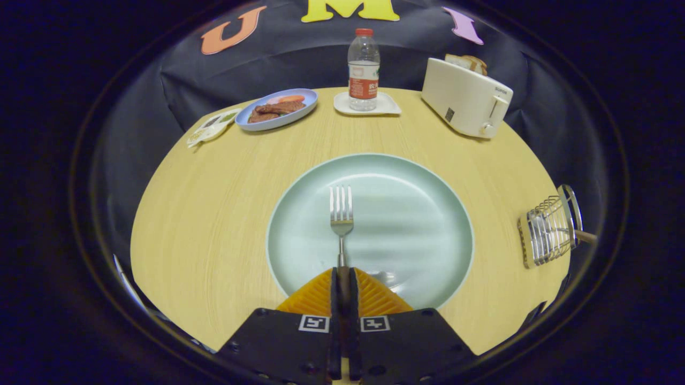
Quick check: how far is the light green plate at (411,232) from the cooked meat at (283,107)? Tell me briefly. 35.3 centimetres
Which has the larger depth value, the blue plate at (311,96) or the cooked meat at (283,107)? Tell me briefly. I'd go with the blue plate.
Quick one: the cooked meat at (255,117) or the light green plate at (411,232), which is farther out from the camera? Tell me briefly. Farther: the cooked meat
